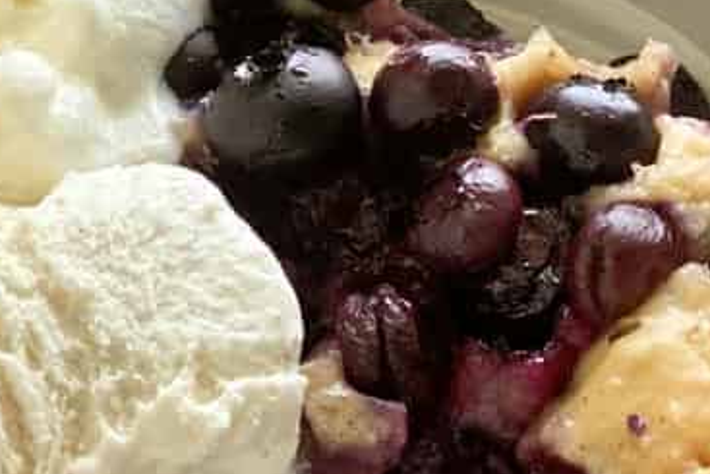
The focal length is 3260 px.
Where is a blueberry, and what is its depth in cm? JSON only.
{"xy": [283, 113], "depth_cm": 33.7}
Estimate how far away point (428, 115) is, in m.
0.338
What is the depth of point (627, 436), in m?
0.326
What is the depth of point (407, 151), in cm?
34.2
